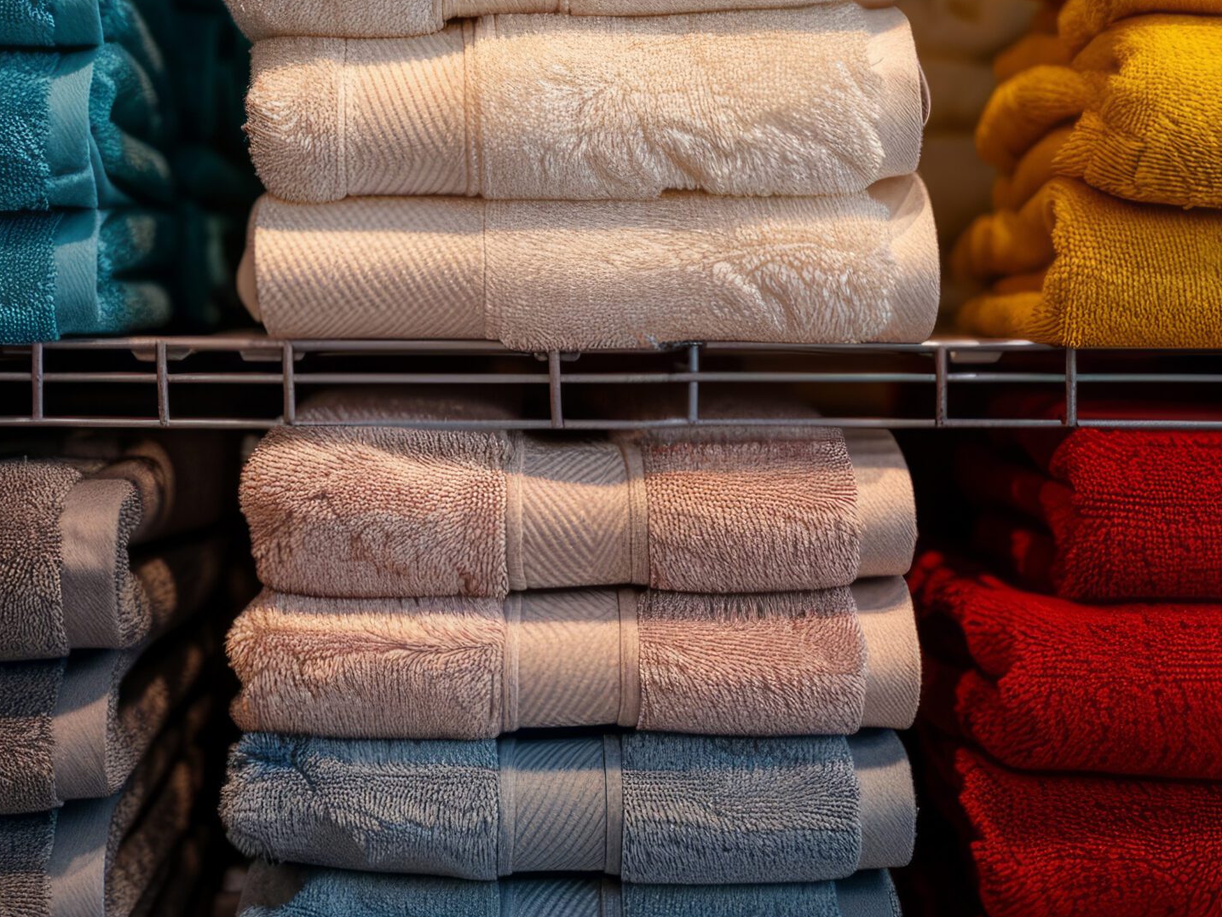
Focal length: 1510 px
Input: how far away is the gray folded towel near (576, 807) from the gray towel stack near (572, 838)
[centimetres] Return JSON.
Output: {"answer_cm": 1.3}
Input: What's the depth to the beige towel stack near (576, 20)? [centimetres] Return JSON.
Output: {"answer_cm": 60.3}
